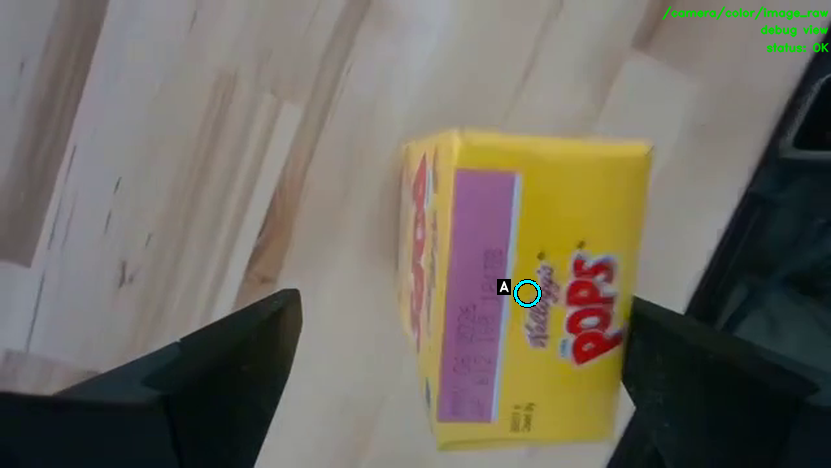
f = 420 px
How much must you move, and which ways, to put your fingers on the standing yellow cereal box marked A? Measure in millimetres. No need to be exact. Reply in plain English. 12 millimeters right, 17 millimeters up and 22 millimeters back from the fingertips.
